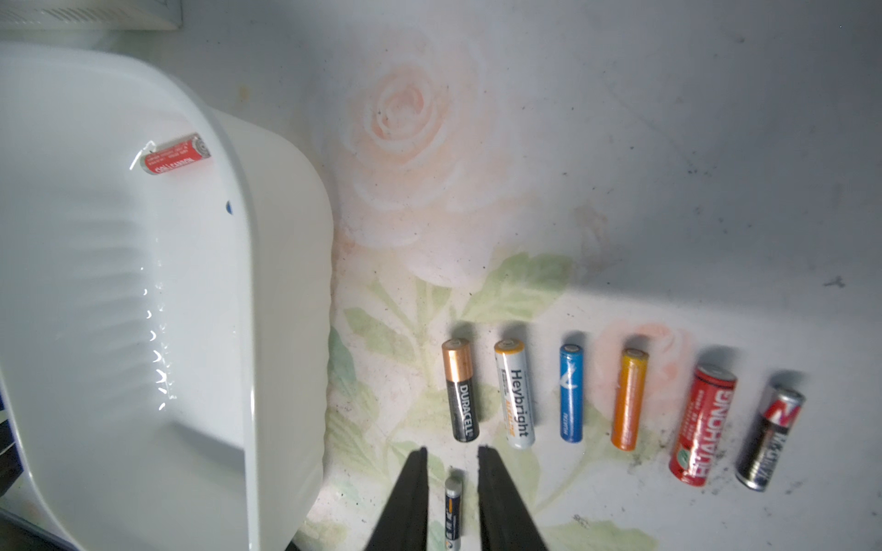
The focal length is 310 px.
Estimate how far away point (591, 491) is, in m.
0.160
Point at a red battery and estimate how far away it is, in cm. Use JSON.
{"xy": [712, 393], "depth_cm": 12.4}
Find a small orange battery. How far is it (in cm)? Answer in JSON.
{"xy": [635, 358], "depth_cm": 13.1}
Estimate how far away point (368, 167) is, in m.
0.152
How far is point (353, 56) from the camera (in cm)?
14.2
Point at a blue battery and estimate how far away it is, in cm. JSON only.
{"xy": [571, 352], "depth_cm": 13.8}
